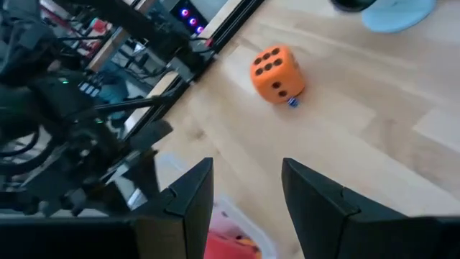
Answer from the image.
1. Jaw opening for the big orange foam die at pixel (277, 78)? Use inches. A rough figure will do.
The big orange foam die at pixel (277, 78) is roughly 3 inches across.
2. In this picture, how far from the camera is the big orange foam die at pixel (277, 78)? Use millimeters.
The distance between the lens and the big orange foam die at pixel (277, 78) is 416 millimeters.
